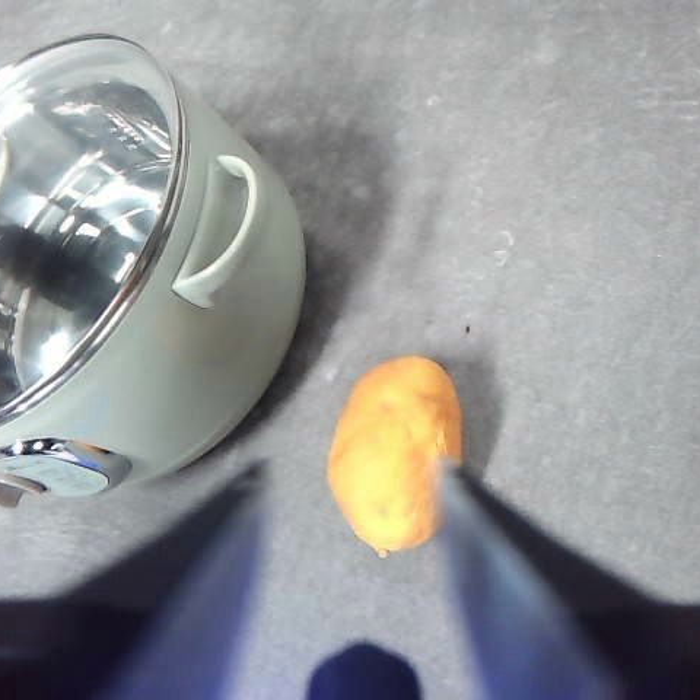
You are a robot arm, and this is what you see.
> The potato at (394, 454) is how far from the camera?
11.5 inches
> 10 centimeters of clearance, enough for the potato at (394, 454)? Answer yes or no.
Yes
